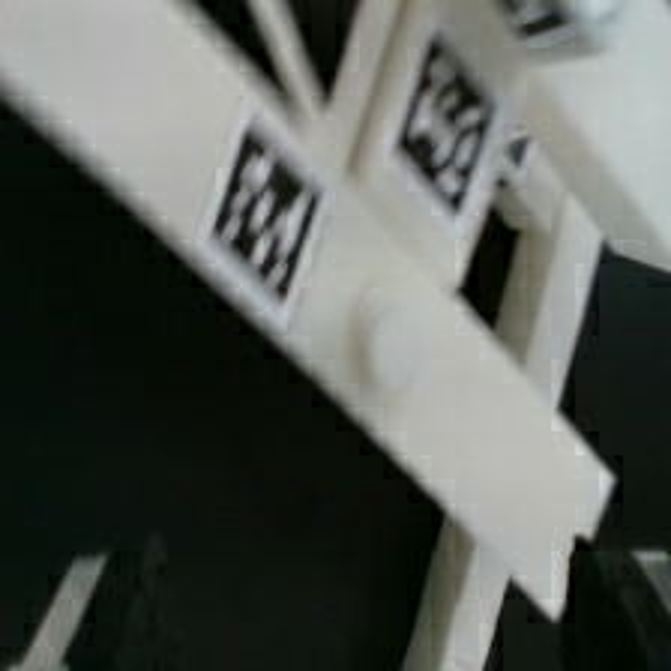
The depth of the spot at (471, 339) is 5.1 in.
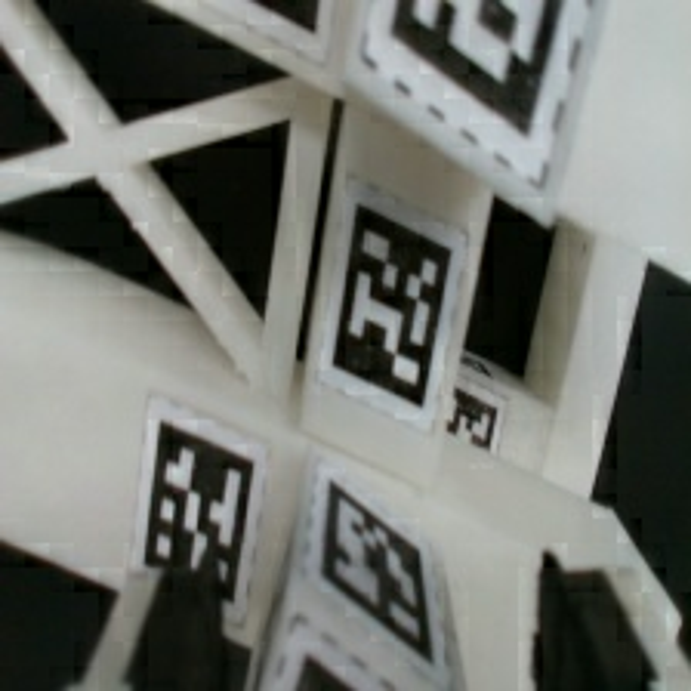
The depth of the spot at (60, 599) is 8.5 in.
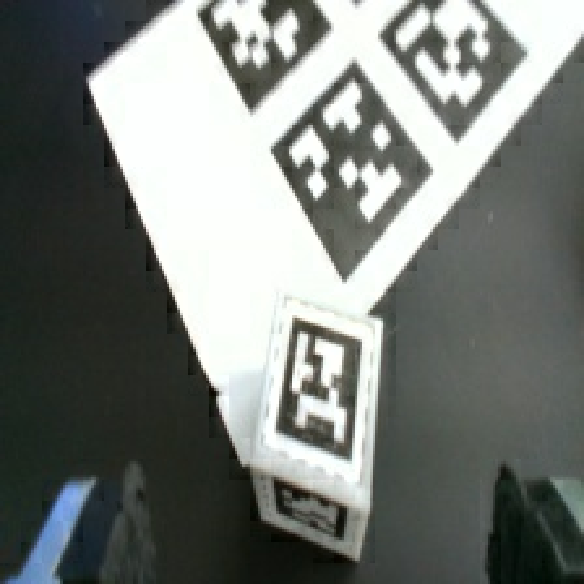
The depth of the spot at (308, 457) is 4.1 in.
